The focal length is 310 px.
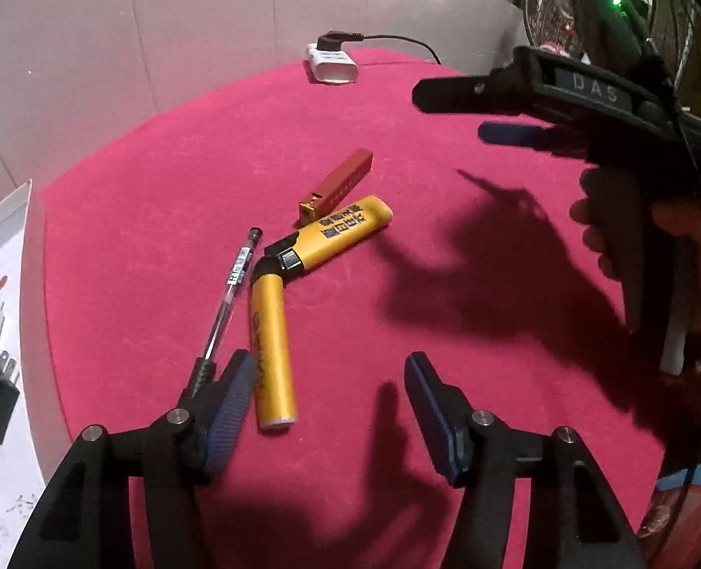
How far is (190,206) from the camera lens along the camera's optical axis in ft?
0.626

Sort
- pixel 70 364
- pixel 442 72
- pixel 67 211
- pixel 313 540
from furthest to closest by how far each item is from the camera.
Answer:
pixel 442 72, pixel 67 211, pixel 70 364, pixel 313 540

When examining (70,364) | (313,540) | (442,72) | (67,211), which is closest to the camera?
(313,540)

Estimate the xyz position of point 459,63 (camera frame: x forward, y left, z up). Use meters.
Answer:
(0.797, -0.383, 0.740)

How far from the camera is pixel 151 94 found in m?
0.254

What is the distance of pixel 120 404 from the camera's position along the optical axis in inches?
4.47

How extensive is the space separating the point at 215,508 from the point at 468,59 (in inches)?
49.31

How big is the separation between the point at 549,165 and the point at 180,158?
37.1 centimetres

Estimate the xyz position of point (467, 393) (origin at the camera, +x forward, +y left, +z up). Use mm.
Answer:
(136, -58, -53)

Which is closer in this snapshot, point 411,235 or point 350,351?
point 350,351

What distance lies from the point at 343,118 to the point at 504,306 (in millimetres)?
226

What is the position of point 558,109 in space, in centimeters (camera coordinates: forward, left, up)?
(8.2, -7.9, 6.5)

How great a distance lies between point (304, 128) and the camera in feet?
0.841

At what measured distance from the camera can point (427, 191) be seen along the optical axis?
8.51 inches

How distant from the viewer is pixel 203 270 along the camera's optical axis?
163mm

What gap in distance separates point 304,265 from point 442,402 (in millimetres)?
104

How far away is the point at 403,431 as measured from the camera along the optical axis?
12.5 centimetres

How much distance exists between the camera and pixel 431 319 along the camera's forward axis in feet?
0.519

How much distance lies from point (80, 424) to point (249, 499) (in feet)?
0.328

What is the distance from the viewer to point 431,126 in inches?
10.99

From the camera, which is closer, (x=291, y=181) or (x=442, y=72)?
(x=291, y=181)
